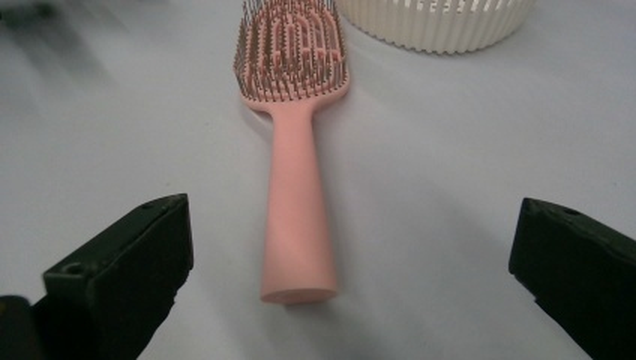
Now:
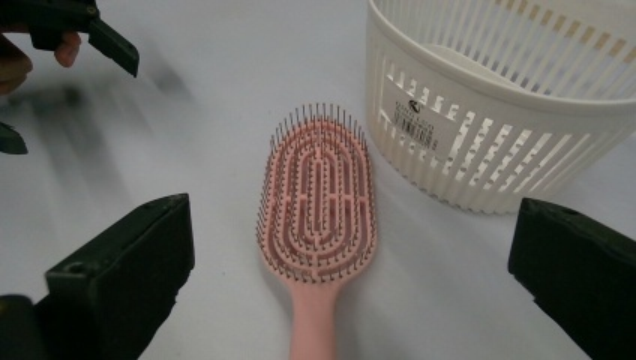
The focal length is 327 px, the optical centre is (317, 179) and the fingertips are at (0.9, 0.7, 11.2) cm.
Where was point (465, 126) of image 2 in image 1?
out of view
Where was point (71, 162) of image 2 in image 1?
[53, 62]
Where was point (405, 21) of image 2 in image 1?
out of view
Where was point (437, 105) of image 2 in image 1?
out of view
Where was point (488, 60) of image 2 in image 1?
out of view
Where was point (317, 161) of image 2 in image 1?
[289, 25]
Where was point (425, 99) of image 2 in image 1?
out of view
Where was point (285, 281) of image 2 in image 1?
[263, 105]
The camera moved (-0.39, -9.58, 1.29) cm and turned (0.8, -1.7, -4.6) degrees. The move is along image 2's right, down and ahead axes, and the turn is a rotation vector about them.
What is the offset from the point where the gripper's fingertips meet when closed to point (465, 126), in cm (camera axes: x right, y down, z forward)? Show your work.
In image 1: out of view, so can't triangulate
Depth ≈ 16.1 cm
Right of the camera = (x − centre x) × depth / focal length = (465 − 317) × 16.1 / 327 = 7.3 cm
Down from the camera = (y − centre y) × depth / focal length = (126 − 179) × 16.1 / 327 = -2.6 cm
From the fingertips = (right, down, depth) − fingertips = (7.3, -2.6, 16.1) − (0.9, 0.7, 11.2) = (6.4, -3.3, 4.9) cm
Between the fingers? no
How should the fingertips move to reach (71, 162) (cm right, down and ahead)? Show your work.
In image 1: (53, 62)
Lens distortion: small
Without the rotation = (53, 62) rotated by (-0.8, 1.7, 4.6) degrees = (80, 50)
Disparity in y = 50 − 162 = -112 px
Pixels from centre = 50 − 179 = -129 px
Depth = (focal length × move down − pixels from centre × move ahead) / disparity = (327 × (-9.58) − (-129) × 1.29) / (-112) = (-3132.66 − (-166.41)) / (-112) = -2966.25 / (-112) = 26.5 cm
Right of the camera ≈ -20.2 cm
Down from the camera ≈ -1.4 cm
From the fingertips = (right, down, depth) − fingertips = (-20.2, -1.4, 26.5) − (0.9, 0.7, 11.2) = (-21.1, -2.1, 15.3) cm
Between the fingers? no
